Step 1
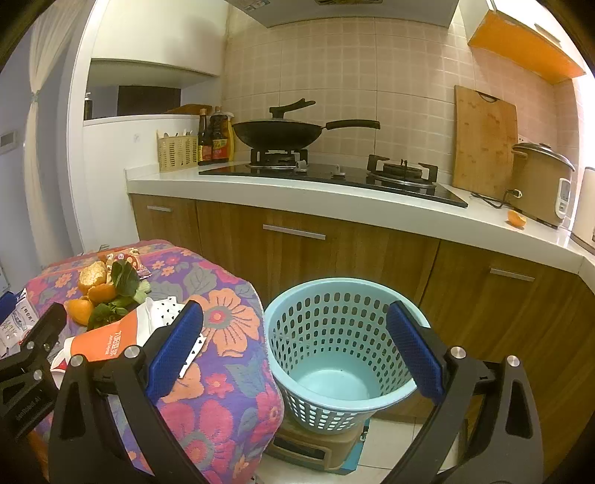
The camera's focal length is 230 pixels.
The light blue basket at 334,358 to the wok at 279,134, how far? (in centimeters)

Around 63.5 cm, point to point.

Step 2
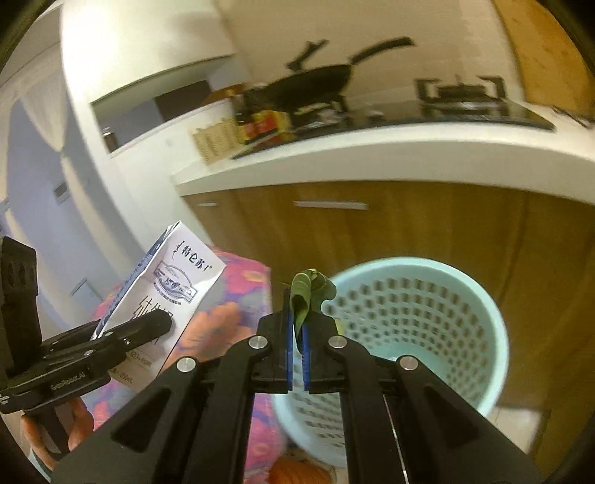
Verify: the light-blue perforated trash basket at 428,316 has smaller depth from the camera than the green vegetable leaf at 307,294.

no

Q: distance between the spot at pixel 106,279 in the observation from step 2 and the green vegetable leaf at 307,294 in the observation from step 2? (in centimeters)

Estimated: 224.3 cm.

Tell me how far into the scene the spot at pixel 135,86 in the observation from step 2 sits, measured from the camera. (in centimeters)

60.3 cm, roughly.

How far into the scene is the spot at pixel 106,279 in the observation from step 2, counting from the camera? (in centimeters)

Around 151.9 cm.

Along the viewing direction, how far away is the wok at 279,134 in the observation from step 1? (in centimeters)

Around 64.1 cm.

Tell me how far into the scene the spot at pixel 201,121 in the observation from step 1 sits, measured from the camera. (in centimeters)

The camera is 87.7 cm from the spot at pixel 201,121 in the observation from step 1.

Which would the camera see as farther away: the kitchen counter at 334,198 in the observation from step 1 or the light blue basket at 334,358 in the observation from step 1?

The light blue basket, by depth.

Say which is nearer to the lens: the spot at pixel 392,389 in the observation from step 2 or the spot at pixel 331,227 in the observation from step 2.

I'd say the spot at pixel 392,389 in the observation from step 2.

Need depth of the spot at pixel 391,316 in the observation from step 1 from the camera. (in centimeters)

Close to 10.4 cm.

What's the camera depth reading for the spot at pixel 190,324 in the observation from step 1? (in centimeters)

9.7 cm from the camera.

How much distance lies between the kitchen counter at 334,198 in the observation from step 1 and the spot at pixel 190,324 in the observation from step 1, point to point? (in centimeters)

That's roughly 36.0 cm.

